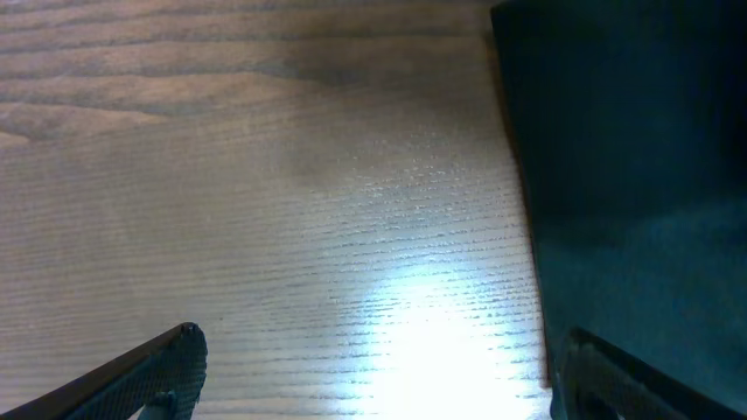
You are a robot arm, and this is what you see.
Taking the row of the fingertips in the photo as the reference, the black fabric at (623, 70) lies above it.
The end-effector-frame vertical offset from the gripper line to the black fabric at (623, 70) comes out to 2 in up.
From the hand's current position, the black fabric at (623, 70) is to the right.
